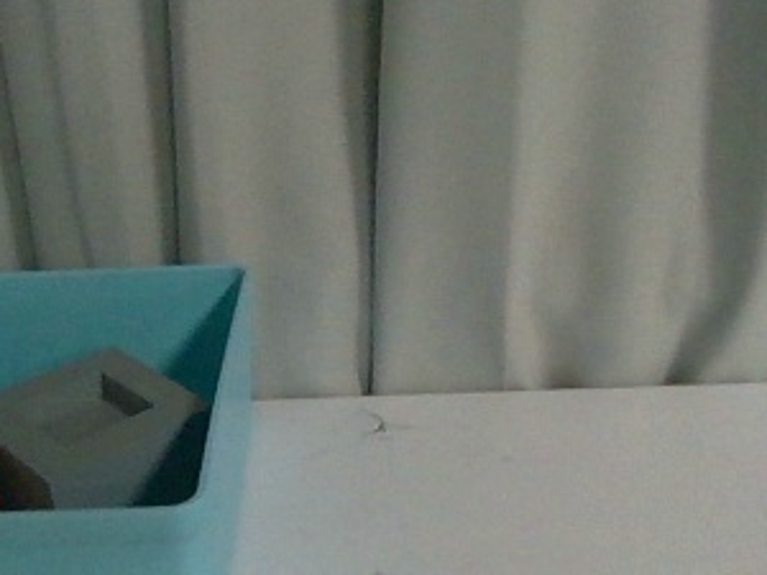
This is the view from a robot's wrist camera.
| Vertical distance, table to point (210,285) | 3.5 in |
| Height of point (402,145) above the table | 6.6 in |
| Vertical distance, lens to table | 13.3 in |
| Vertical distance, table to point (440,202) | 5.2 in |
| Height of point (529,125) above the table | 6.9 in |
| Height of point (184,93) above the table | 7.8 in |
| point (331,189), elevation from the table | 5.4 in |
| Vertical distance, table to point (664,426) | 0.0 in |
